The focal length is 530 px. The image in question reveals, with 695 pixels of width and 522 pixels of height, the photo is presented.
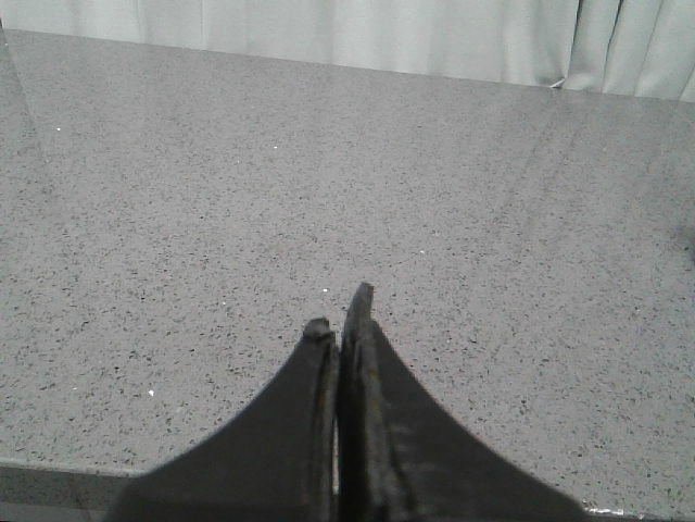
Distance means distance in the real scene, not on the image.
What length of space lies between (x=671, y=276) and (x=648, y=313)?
6.2 cm

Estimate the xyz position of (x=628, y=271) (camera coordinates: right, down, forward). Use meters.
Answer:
(0.229, 0.028, 0.440)

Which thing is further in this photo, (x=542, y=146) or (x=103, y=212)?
(x=542, y=146)

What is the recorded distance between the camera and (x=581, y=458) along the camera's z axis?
295 millimetres

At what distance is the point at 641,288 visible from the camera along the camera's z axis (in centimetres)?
42.2

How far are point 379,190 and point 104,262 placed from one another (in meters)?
0.247

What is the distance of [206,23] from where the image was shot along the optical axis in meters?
0.767

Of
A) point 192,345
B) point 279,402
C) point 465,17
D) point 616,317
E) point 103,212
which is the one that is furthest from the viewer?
point 465,17

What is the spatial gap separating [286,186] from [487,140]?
26.1 centimetres

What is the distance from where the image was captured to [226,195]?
0.478 meters

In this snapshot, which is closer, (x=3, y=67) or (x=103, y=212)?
(x=103, y=212)

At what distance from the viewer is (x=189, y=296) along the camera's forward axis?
36.9 cm

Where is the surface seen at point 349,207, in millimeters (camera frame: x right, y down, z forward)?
(1, -27, 481)

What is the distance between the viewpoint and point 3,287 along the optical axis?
0.361m

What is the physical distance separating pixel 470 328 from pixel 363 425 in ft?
0.978

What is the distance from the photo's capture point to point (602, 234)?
48.2 cm

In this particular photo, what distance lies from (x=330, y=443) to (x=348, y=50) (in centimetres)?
76.1

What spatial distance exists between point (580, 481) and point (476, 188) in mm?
303

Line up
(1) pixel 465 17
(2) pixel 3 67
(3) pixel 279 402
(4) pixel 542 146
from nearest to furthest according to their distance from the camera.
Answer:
(3) pixel 279 402, (4) pixel 542 146, (2) pixel 3 67, (1) pixel 465 17

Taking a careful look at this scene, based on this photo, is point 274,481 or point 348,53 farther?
point 348,53

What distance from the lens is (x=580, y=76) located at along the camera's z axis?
2.585ft

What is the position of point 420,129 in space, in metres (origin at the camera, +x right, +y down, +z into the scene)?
(0.086, -0.127, 0.632)

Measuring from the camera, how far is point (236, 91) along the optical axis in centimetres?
67.6
